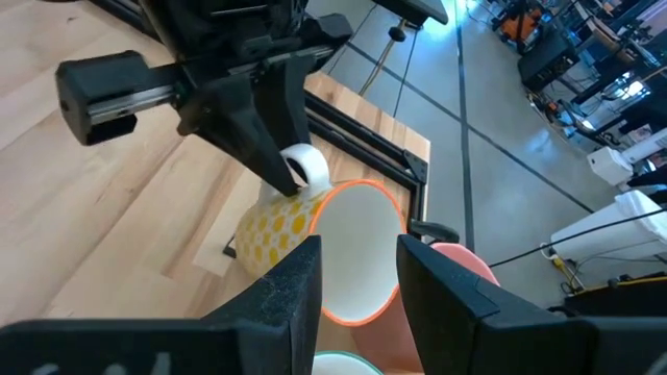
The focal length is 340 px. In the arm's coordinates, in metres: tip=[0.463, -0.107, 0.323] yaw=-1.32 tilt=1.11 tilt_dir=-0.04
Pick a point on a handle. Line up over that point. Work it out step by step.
Handle: pixel (302, 155)
Where the gripper would land: below the picture
Offset right in the picture ≈ 0.000 m
Offset up in the picture ≈ 0.088 m
Picture right, in the arm's axes = (cos(yaw), sin(yaw)) = (cos(-1.32), sin(-1.32)) = (0.248, -0.969)
Picture up, in the arm's axes = (-sin(yaw), cos(yaw)) = (0.969, 0.248)
Move = offset right × picture right + offset up × picture up = 0.000 × (0.248, -0.969) + 0.088 × (0.969, 0.248) = (0.085, 0.022) m
Target = tip + move = (0.463, -0.107) + (0.085, 0.022) = (0.548, -0.085) m
Distance to move = √(0.085² + 0.022²) = 0.088 m
Already lined up (within 0.02 m)? 0.088 ≥ 0.02, so no
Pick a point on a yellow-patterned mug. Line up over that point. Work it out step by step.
Yellow-patterned mug: pixel (348, 213)
Where the gripper would land: below the picture
Offset right in the picture ≈ 0.040 m
Offset up in the picture ≈ 0.068 m
Picture right, in the arm's axes = (cos(yaw), sin(yaw)) = (cos(-1.32), sin(-1.32)) = (0.248, -0.969)
Picture up, in the arm's axes = (-sin(yaw), cos(yaw)) = (0.969, 0.248)
Move = offset right × picture right + offset up × picture up = 0.040 × (0.248, -0.969) + 0.068 × (0.969, 0.248) = (0.076, -0.022) m
Target = tip + move = (0.463, -0.107) + (0.076, -0.022) = (0.539, -0.129) m
Distance to move = √(0.076² + (-0.022)²) = 0.079 m
Already lined up (within 0.02 m)? 0.079 ≥ 0.02, so no
